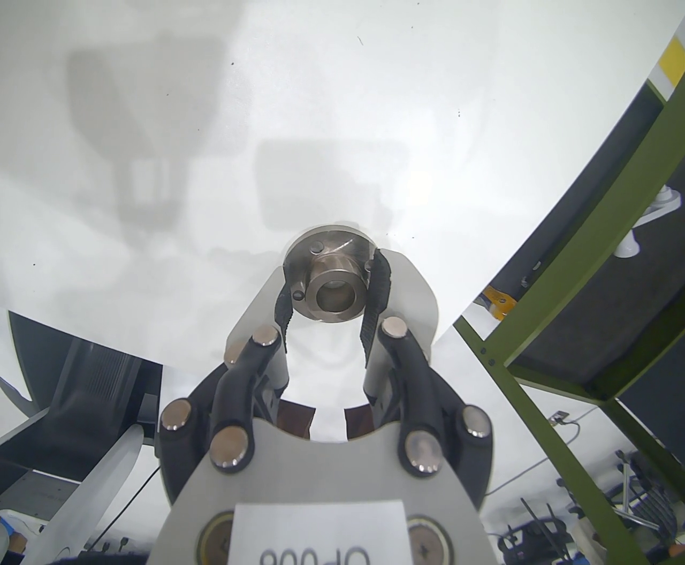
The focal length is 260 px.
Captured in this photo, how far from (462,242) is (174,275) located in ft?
0.514

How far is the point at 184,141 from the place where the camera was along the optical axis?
0.357 feet

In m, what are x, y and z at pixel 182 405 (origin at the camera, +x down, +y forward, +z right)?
(0.036, 0.070, -0.042)

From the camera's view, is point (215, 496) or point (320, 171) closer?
point (215, 496)

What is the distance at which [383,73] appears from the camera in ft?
0.325

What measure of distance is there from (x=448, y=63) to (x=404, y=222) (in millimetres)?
68

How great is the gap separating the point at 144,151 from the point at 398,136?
0.369ft

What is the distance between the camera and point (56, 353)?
1.772ft

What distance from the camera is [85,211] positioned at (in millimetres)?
121

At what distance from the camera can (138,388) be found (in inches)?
23.42

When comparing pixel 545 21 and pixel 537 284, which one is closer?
pixel 545 21

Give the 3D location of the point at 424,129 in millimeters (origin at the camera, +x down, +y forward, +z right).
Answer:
(-65, 109, 41)

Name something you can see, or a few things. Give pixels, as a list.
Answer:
- metal ring (342, 251)

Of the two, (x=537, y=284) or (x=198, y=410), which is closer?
(x=198, y=410)

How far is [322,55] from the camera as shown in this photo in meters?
0.096

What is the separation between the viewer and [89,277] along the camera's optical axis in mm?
138

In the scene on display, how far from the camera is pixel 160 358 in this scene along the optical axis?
16.8 cm

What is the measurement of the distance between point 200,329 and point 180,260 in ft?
0.153
